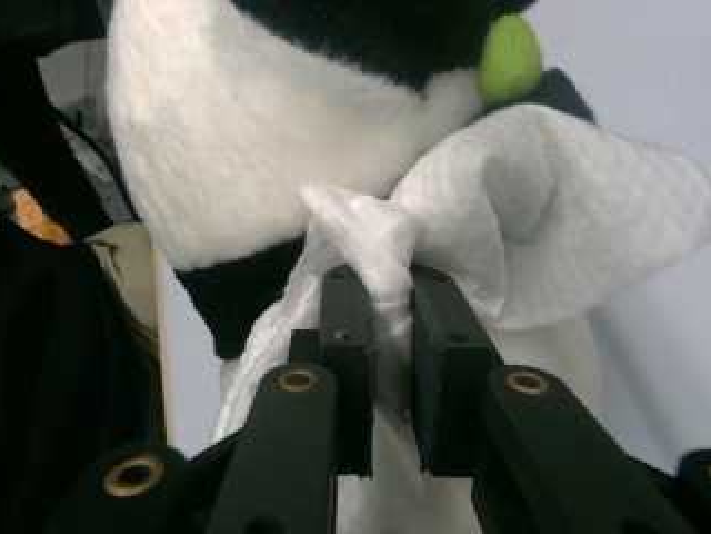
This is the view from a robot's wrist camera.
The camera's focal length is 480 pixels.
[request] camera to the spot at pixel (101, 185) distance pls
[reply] Approx. 1239 mm.
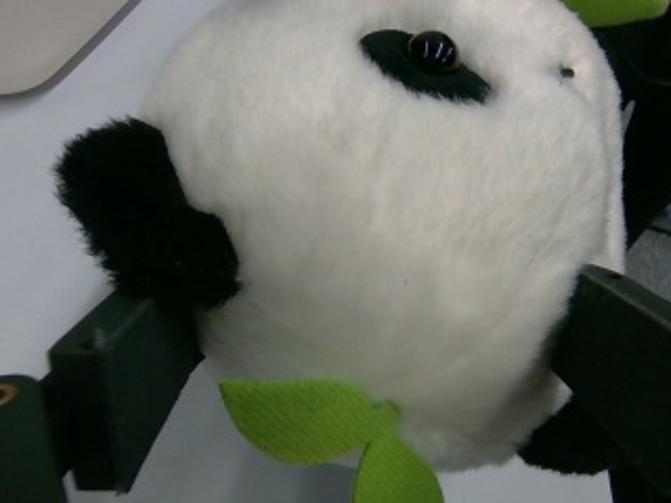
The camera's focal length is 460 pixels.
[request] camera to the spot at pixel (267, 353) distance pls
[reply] Approx. 83 mm.
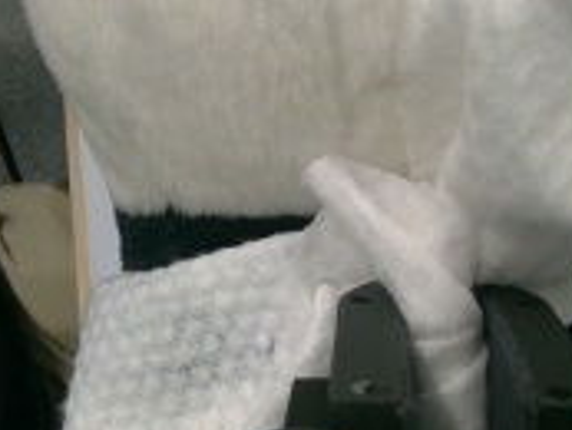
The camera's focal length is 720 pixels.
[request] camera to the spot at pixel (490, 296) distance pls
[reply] Approx. 103 mm.
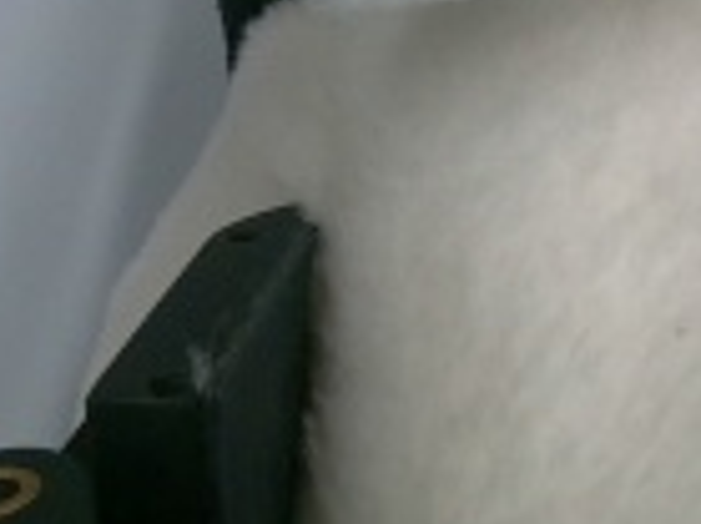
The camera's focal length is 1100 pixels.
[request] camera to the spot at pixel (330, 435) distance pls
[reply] Approx. 91 mm.
